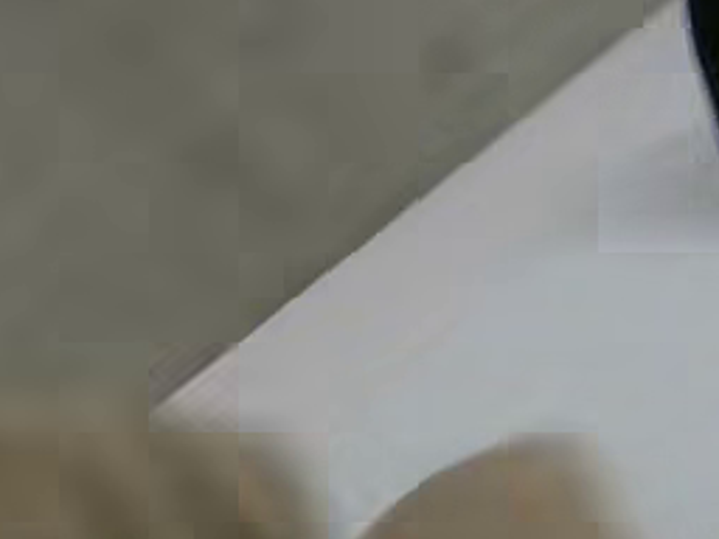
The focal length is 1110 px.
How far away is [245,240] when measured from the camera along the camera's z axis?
0.693 metres

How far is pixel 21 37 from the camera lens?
612mm

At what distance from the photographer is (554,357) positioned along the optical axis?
532 mm

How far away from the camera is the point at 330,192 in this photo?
720mm

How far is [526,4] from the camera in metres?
0.785

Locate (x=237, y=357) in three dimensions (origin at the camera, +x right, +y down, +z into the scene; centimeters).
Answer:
(-7.6, 5.5, 67.6)

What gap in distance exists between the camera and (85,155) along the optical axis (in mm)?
637

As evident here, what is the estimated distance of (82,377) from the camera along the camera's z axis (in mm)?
647

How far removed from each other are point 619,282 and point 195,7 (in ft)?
0.978

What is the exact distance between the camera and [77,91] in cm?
63.1

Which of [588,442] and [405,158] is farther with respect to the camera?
[405,158]

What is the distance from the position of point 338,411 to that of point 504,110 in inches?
11.74

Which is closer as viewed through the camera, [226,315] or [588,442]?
[588,442]

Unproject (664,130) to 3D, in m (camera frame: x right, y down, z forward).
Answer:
(0.176, -0.081, 0.668)

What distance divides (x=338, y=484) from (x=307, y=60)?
0.298 m

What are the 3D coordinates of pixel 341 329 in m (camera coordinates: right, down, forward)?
(-0.012, 0.035, 0.645)

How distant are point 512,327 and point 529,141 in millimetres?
216

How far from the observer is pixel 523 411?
0.507 metres

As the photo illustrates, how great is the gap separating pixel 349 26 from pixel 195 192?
15.0cm

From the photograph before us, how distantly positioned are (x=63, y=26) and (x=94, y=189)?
9.5 cm
